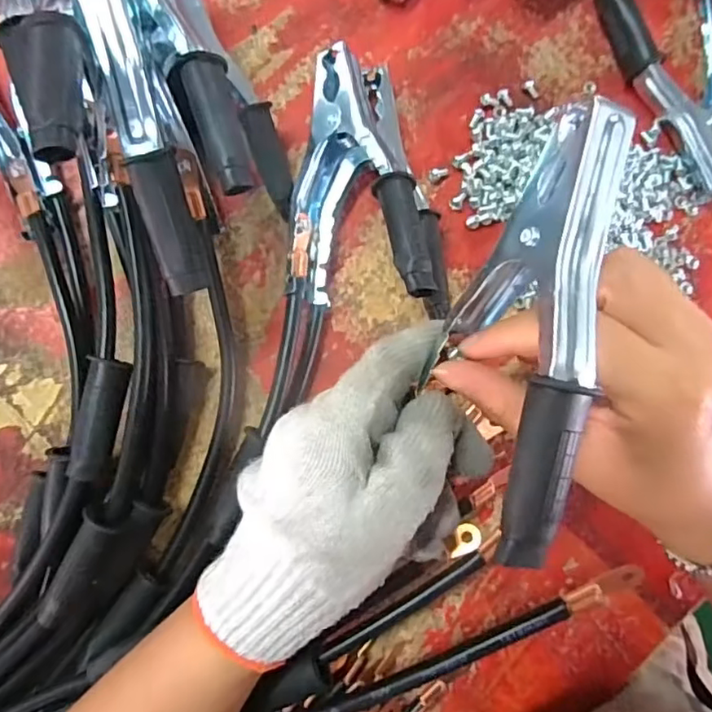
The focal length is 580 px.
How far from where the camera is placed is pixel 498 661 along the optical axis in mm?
339

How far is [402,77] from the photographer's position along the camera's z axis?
0.352 metres

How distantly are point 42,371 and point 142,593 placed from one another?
0.134 metres

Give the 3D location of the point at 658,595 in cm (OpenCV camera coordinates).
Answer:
(18.4, 14.7, 35.7)

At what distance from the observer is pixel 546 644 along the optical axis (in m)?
0.344

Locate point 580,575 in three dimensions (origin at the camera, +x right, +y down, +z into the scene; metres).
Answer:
(0.133, 0.131, 0.347)

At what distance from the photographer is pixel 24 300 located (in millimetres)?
316

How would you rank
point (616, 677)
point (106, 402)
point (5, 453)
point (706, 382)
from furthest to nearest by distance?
1. point (616, 677)
2. point (5, 453)
3. point (106, 402)
4. point (706, 382)

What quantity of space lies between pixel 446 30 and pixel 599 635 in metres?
0.378

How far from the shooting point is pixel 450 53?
357mm

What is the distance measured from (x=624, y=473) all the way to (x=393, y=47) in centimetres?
27.9

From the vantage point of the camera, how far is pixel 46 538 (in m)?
0.280

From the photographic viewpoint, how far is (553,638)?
1.130ft

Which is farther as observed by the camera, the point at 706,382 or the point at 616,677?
the point at 616,677

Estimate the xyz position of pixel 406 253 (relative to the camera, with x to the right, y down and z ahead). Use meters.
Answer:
(0.023, -0.048, 0.274)

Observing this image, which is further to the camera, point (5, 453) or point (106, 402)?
point (5, 453)

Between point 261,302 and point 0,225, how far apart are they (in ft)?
0.491

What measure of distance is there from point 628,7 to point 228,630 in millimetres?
400

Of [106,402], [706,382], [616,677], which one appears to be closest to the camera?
[706,382]

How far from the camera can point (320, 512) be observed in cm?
20.5

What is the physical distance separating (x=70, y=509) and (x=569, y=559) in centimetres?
28.1

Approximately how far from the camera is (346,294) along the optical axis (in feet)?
1.113
